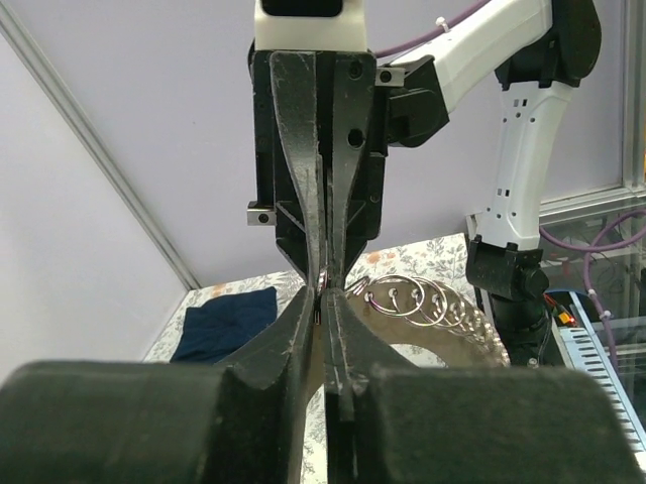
Does the camera see pixel (309,23) at a greater distance than pixel (198,159)?
Options: Yes | No
No

How far is pixel (198,159) located from pixel (415,257)?
Options: 812 millimeters | 518 millimeters
518 millimeters

Distance of pixel (165,239) from the lens?
Options: 1006 millimeters | 539 millimeters
1006 millimeters

Range to pixel (415,257)?
Options: 790 millimeters | 535 millimeters | 362 millimeters | 1167 millimeters
790 millimeters

Out of pixel (316,310) and pixel (558,297), which one is the farther away?
Options: pixel (558,297) | pixel (316,310)
pixel (558,297)

